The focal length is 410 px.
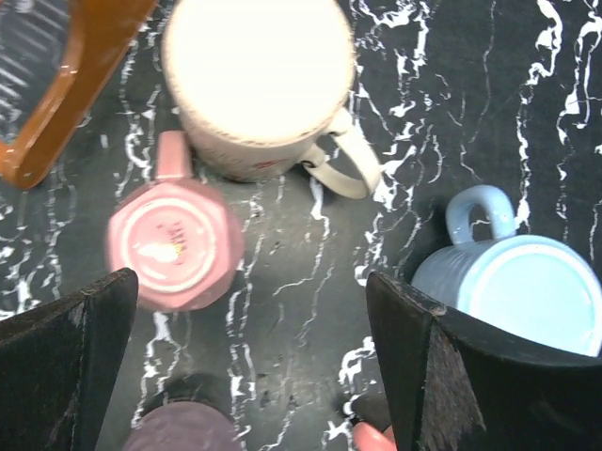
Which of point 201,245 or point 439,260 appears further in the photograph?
point 439,260

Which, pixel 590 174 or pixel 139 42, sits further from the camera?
pixel 590 174

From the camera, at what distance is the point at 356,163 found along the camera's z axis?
24.2 centimetres

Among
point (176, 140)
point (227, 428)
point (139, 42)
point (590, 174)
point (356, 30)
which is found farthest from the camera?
point (590, 174)

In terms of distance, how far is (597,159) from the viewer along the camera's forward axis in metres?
0.38

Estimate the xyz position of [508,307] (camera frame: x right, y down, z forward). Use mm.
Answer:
(127, 51, 259)

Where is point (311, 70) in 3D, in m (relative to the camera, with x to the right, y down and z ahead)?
(0.005, -0.081, 0.214)

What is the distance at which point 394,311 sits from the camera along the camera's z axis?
0.12 metres

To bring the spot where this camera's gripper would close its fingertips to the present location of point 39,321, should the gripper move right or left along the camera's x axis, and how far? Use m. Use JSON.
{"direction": "left", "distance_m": 0.040}

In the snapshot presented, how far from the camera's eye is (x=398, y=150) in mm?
341

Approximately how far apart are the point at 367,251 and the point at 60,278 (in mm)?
235

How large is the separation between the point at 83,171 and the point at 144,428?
0.622ft

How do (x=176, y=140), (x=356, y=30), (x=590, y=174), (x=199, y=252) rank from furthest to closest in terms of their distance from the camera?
(x=590, y=174)
(x=356, y=30)
(x=176, y=140)
(x=199, y=252)

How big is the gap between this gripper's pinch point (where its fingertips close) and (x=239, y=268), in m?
0.17

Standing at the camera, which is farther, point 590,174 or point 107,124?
point 590,174

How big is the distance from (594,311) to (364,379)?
0.531ft

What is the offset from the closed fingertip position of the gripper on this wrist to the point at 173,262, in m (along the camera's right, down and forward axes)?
(-0.045, -0.001, 0.050)

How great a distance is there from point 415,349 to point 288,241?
22.3 centimetres

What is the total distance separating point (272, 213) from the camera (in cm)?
31.9

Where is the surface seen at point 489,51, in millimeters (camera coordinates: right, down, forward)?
(161, -150, 362)

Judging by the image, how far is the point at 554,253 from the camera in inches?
10.48

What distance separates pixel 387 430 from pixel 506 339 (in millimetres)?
271

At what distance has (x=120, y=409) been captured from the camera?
11.44 inches

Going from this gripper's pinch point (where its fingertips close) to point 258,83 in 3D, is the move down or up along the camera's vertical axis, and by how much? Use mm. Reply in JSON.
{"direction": "up", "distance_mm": 92}

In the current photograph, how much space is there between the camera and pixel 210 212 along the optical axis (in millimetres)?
202

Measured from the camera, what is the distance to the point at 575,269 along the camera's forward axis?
26.8 cm
